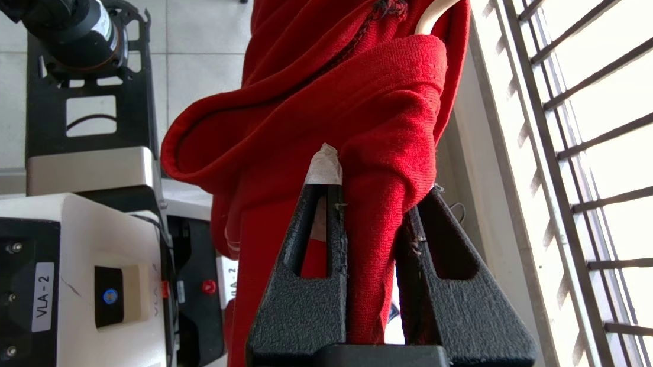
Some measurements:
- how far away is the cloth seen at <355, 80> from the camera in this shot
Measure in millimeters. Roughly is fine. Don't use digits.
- one hundred fifty millimetres
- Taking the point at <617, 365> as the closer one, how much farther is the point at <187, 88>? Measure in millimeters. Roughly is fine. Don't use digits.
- three hundred eighty-nine millimetres
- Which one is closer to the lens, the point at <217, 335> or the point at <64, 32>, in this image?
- the point at <64, 32>
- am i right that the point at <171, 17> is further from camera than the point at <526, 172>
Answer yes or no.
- yes
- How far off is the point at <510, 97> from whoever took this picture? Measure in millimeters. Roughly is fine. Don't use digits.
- nine hundred sixty-six millimetres
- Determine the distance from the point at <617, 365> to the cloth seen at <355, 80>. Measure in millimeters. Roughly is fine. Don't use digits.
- nine hundred forty-six millimetres
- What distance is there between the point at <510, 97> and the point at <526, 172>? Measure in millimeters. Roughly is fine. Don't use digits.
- two hundred two millimetres
